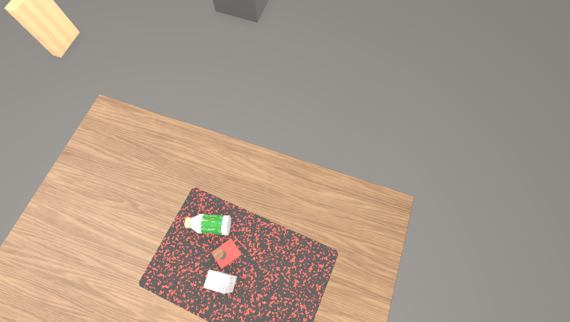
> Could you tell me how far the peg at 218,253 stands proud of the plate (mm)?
45mm
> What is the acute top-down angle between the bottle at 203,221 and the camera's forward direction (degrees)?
85 deg
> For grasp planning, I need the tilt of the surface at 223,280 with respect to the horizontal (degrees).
1 deg
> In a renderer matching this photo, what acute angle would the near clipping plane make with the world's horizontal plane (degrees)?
21 deg
